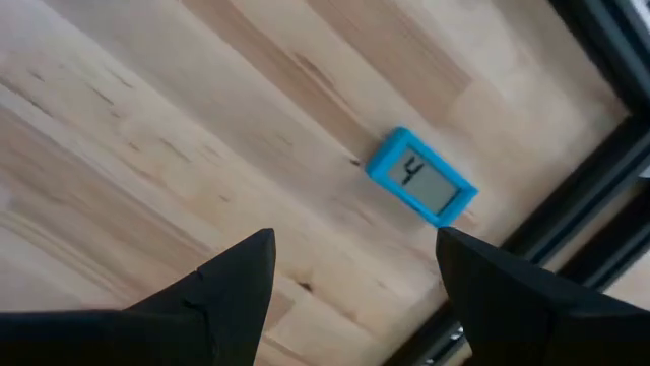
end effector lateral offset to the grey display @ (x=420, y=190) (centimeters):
4.2 right
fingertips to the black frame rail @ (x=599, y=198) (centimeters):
18.9
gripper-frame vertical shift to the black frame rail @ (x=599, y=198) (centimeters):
2.8 down
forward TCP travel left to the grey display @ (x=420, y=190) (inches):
3.5
